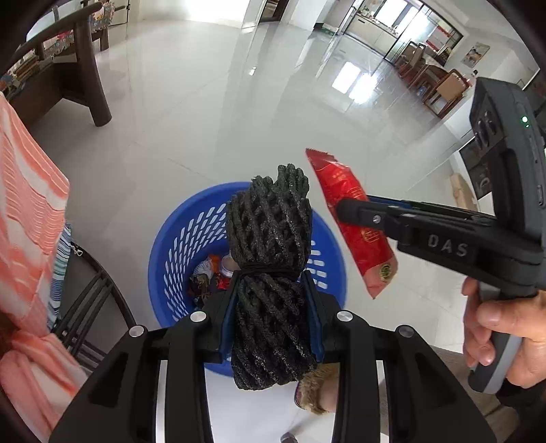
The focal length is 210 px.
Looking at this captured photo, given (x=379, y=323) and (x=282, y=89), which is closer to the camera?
(x=379, y=323)

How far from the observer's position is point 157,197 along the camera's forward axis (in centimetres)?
46.4

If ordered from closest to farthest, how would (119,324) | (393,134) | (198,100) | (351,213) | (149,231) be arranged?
1. (351,213)
2. (119,324)
3. (149,231)
4. (198,100)
5. (393,134)

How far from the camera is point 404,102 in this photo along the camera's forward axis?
5.437 feet

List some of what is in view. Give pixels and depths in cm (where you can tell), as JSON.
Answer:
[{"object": "glossy pale tiled floor", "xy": [212, 112], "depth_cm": 64.2}, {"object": "blue perforated basket", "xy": [177, 245]}]

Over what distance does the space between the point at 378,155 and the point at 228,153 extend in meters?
0.708

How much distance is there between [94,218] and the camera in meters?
0.384

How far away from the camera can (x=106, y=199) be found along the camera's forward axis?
0.413 metres

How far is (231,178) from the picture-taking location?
55.4cm

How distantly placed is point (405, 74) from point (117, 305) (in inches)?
171.99

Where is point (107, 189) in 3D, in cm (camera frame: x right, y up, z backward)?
(-44.1, 10.4, -42.2)

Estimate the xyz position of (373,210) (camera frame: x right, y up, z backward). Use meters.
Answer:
(0.061, 0.011, -0.116)

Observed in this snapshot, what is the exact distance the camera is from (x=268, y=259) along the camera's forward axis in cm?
9.4

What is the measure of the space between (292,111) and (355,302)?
76.0cm

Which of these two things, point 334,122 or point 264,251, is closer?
point 264,251

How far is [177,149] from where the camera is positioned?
538 mm

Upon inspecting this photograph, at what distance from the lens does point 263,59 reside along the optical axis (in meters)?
0.991

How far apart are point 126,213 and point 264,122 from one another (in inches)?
21.91
